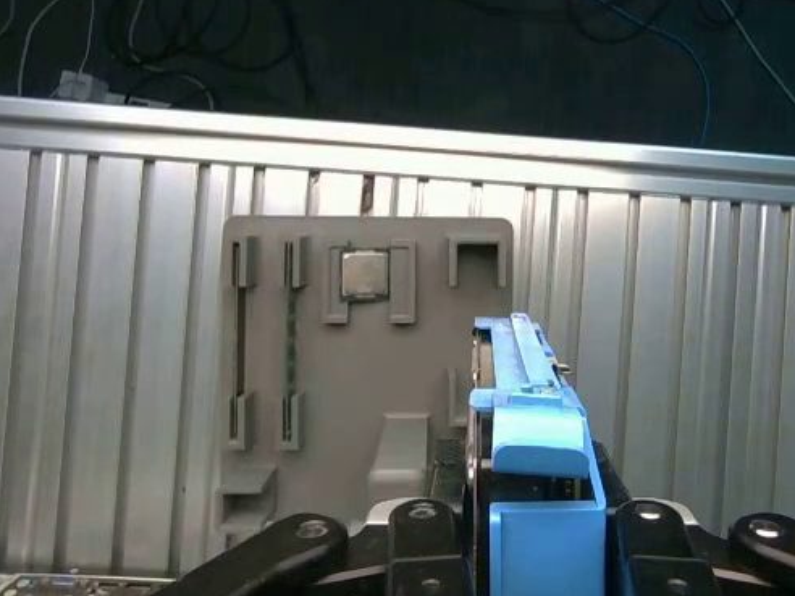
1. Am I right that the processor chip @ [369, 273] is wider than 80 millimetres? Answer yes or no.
no
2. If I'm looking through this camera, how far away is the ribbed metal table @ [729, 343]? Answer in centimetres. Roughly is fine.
Its depth is about 49 centimetres.
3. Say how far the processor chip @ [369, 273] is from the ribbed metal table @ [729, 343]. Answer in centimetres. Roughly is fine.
Just about 28 centimetres.
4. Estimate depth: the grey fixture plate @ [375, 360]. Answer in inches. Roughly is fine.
I'd say 18 inches.
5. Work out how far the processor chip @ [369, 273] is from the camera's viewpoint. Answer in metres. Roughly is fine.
Maybe 0.45 metres.
